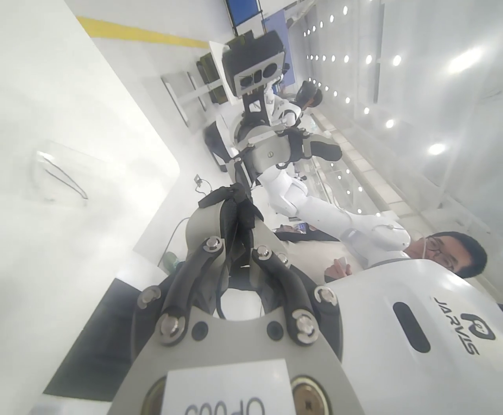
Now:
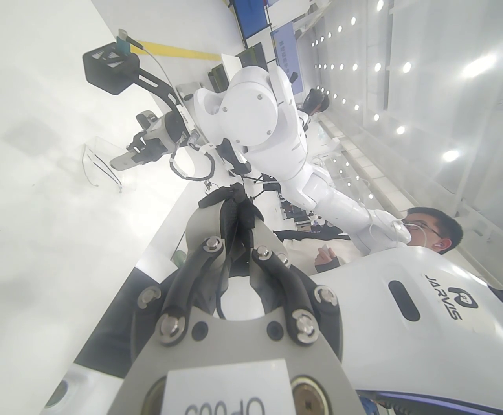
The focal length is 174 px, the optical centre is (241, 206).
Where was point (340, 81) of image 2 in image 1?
[331, 72]
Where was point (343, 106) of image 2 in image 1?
[334, 98]
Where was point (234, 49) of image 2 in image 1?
[223, 36]
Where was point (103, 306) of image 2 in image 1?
[66, 346]
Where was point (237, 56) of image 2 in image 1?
[227, 44]
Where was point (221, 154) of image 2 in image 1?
[211, 149]
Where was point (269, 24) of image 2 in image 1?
[260, 11]
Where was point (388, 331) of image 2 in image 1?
[395, 363]
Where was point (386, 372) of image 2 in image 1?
[393, 411]
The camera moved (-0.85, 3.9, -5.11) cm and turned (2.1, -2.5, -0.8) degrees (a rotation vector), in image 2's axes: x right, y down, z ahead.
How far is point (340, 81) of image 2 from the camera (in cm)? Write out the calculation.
In image 1: (331, 72)
Lens distortion: small
Without the rotation = (331, 72) rotated by (-2.1, 2.5, 0.8) degrees = (340, 80)
Shift in y = 80 − 81 = -1 px, too small to triangulate
Depth ≈ 597.3 cm
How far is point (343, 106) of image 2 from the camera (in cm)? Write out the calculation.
In image 1: (334, 98)
Lens distortion: small
Without the rotation = (334, 98) rotated by (-2.1, 2.5, 0.8) degrees = (343, 105)
Shift in y = 105 − 106 = -1 px, too small to triangulate
Depth ≈ 612.6 cm
